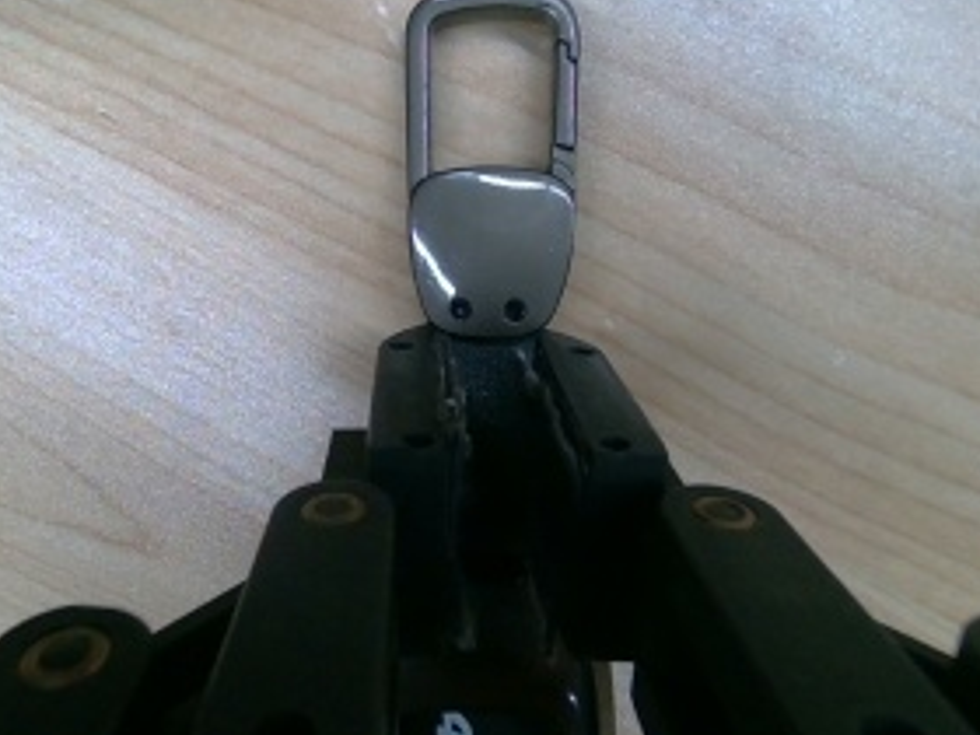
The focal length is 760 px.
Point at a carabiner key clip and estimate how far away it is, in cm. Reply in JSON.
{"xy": [491, 215], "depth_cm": 8.2}
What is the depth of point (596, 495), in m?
0.073
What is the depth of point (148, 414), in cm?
10.9
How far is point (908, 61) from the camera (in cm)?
9.7
